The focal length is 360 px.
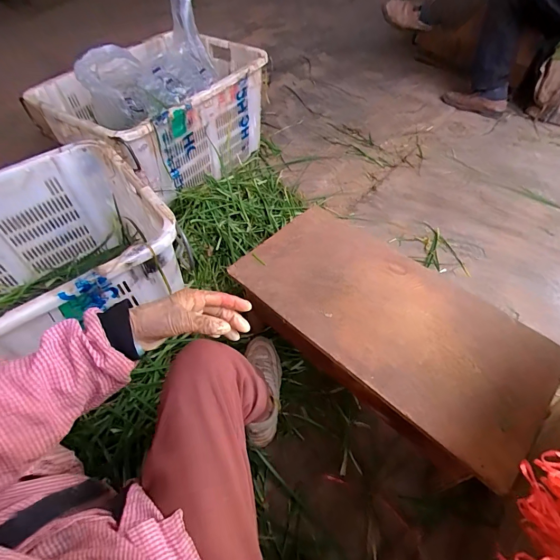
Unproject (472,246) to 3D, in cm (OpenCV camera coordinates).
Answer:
(64.1, -11.0, 119.5)

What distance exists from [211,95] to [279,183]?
1.271 ft

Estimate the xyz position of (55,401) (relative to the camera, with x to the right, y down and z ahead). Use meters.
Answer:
(-0.225, 0.122, 0.359)

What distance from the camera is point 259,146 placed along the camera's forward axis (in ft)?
4.919

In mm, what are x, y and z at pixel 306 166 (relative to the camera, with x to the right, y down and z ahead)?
(105, -457, 1438)

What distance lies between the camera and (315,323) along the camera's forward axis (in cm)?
66.3

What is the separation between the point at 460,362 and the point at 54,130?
4.023 ft

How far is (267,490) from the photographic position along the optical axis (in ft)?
2.484

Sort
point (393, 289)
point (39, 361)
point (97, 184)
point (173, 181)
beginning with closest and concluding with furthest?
point (39, 361) → point (393, 289) → point (97, 184) → point (173, 181)

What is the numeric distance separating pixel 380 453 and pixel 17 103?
5.844ft

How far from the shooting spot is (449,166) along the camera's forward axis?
4.825 ft

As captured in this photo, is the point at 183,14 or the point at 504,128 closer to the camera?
the point at 183,14

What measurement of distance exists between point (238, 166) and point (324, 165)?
0.348 metres

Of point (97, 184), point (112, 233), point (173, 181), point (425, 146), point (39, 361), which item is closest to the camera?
point (39, 361)

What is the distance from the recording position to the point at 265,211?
3.944ft

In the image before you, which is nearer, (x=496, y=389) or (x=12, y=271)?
(x=496, y=389)

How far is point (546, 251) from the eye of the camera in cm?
117.8

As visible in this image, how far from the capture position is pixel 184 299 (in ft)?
1.366

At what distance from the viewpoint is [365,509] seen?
28.41 inches

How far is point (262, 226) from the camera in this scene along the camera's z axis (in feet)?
3.815

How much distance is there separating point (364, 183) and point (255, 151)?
45.7 centimetres

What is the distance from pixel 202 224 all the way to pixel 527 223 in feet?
3.683
